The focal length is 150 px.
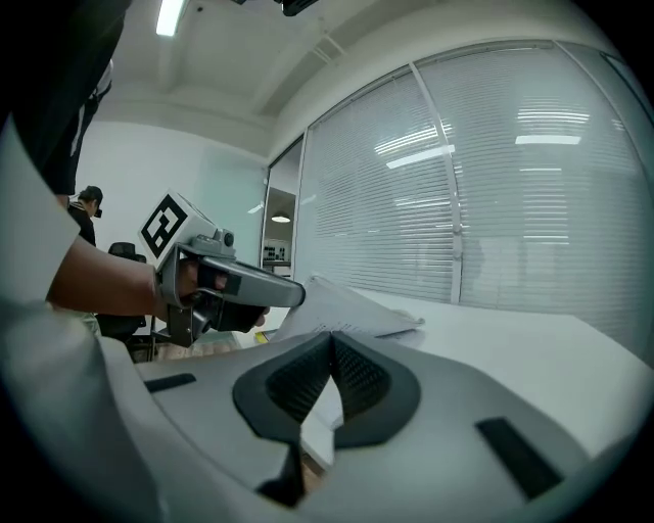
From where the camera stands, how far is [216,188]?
1441 millimetres

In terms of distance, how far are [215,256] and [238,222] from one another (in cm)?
186.6

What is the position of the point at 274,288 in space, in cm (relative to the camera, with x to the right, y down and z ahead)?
(-5.2, 2.8, 13.8)

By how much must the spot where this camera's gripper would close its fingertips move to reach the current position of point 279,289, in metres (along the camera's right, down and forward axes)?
(-0.041, -0.024, 0.033)

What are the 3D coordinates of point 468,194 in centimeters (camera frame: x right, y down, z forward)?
(52.6, -24.3, 44.5)

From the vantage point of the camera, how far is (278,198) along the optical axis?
8.155ft

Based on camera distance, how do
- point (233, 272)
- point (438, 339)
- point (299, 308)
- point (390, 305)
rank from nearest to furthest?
point (233, 272) → point (299, 308) → point (438, 339) → point (390, 305)

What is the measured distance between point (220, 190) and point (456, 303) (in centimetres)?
222.5

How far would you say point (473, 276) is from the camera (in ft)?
1.42

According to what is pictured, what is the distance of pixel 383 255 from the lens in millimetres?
711

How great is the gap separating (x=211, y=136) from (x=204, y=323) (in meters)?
2.35

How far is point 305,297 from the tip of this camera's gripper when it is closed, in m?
0.05

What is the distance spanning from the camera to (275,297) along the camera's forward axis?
0.455 ft

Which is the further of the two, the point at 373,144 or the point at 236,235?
the point at 236,235

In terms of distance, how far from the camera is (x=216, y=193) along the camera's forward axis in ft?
4.75

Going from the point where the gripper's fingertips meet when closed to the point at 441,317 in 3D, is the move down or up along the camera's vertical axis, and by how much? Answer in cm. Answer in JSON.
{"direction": "down", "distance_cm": 11.7}

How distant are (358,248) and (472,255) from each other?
20.72 inches

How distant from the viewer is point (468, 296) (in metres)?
0.44

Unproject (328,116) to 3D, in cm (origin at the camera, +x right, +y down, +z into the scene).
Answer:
(-1.5, -123.4, 106.5)

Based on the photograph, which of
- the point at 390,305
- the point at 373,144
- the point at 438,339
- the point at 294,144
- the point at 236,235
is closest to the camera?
the point at 438,339

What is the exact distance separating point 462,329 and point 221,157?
242.3cm

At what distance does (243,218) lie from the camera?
1.72m

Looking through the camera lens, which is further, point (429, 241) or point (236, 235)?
point (236, 235)

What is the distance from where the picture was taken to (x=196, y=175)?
1.26 metres

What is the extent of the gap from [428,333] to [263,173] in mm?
2343

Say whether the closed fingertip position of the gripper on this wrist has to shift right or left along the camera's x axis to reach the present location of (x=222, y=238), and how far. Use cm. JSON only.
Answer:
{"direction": "left", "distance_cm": 12.3}

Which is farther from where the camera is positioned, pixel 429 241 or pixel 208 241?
pixel 429 241
